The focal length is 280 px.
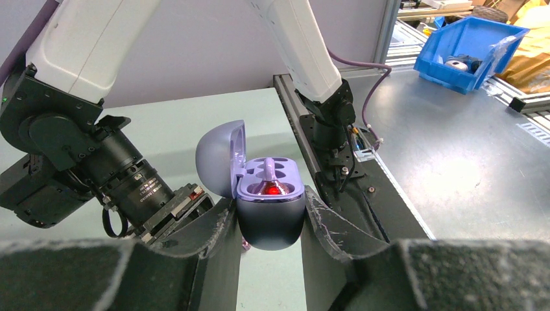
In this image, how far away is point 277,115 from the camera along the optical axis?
0.64 metres

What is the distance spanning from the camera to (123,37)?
23.6 centimetres

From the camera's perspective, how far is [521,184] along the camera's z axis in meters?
0.47

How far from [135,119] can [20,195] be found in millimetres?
401

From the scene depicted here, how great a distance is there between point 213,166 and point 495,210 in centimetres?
49.8

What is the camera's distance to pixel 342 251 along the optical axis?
67 mm

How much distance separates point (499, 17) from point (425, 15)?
0.32 metres

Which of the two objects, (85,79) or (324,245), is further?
(85,79)

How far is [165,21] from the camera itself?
2.042 ft

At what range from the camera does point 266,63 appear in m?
0.75

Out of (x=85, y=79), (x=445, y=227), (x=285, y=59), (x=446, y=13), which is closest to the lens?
(x=85, y=79)

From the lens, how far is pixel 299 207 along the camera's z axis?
0.11 m

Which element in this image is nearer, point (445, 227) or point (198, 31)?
point (445, 227)

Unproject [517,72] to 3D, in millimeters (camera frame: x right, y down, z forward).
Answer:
(710, -245, 815)

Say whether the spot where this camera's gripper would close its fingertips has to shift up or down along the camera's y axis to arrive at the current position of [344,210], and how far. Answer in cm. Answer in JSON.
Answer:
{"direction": "down", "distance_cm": 6.7}

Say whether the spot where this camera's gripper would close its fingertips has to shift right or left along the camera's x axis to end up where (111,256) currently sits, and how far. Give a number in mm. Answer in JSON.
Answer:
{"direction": "left", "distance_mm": 19}

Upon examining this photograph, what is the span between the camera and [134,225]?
0.30m

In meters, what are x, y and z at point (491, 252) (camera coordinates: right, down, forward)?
(0.026, 0.012, 0.034)

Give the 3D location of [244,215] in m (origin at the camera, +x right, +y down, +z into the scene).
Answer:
(-0.012, 0.023, 0.106)

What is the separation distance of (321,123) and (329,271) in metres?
0.45

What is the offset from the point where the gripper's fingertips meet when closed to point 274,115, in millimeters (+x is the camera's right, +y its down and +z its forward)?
(-4, -112, 490)

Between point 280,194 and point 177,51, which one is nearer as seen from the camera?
point 280,194

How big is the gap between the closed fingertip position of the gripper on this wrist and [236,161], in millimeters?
39

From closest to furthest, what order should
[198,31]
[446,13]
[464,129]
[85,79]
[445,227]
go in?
[85,79] → [445,227] → [464,129] → [198,31] → [446,13]

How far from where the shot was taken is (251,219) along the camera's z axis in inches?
4.10

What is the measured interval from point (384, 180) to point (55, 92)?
0.46 m

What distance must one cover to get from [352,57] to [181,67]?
1.531 feet
